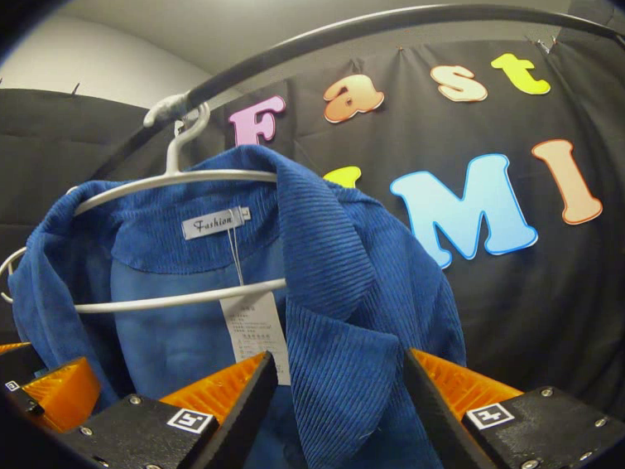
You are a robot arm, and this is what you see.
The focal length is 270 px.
- closest to lens, the spot at pixel (242, 123) or the jacket located at (344, 286): The jacket located at (344, 286)
- distance from camera to the spot at pixel (493, 116): 23 inches
- camera-nearest of the spot at pixel (377, 262) and the spot at pixel (345, 59): The spot at pixel (377, 262)
- camera depth of the spot at pixel (338, 333): 6 inches
- the spot at pixel (238, 282) z-depth: 7 inches
- distance from camera to the spot at pixel (493, 74): 24 inches
- the spot at pixel (242, 123) to the jacket located at (344, 286) dist: 42 inches
